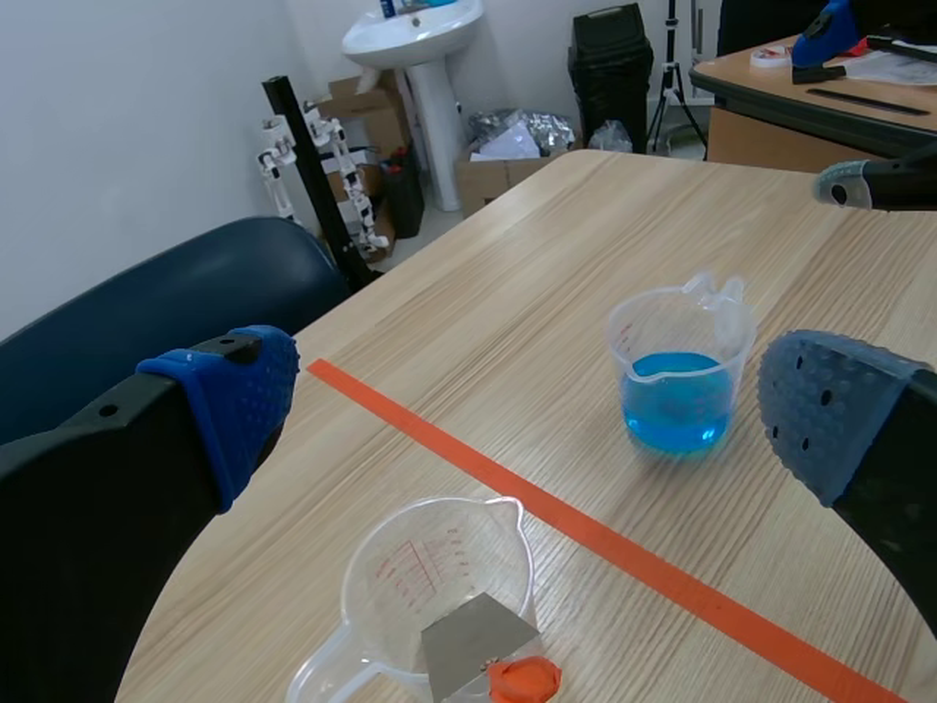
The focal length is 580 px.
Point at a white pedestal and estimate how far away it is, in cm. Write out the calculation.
Location: (434, 95)
Edges: (424, 140), (463, 131)
Apparent span = √((463 − 424)² + (140 − 131)²) = 40 px
Physical span ≈ 16.9 cm
Depth = focal length × physical span ÷ apparent span = 580 × 16.9 ÷ 40 = 245.1 cm
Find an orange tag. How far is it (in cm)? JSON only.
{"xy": [532, 680], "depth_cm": 15.0}
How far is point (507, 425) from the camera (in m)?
0.45
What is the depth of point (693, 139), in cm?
263.9
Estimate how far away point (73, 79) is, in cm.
121.4
